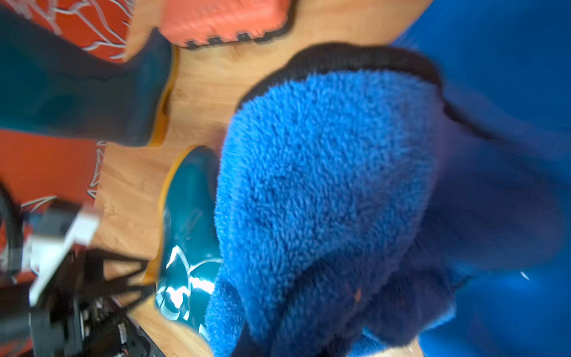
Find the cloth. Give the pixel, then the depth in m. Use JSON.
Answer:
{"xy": [324, 185], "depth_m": 0.058}

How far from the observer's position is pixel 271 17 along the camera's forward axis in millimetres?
283

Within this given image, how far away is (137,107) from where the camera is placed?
0.401m

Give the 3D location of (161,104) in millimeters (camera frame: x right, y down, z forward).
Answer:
(-260, -145, 433)

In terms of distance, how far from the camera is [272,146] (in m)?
0.062

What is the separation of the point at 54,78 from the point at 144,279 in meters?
0.300

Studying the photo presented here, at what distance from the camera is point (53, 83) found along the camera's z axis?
0.946 feet

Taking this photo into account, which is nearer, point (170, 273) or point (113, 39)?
point (170, 273)

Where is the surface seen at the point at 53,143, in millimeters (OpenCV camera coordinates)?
(-574, -77, 504)

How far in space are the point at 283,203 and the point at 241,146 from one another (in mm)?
22

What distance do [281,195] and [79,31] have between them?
0.775 meters

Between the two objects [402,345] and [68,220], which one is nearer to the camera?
[402,345]

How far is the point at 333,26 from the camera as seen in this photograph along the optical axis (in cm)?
27.8

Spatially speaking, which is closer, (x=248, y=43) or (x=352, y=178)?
(x=352, y=178)

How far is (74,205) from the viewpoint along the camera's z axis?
21.6cm

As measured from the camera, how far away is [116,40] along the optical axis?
0.573m

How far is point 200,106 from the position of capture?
399 millimetres

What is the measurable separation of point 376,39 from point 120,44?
27.65 inches
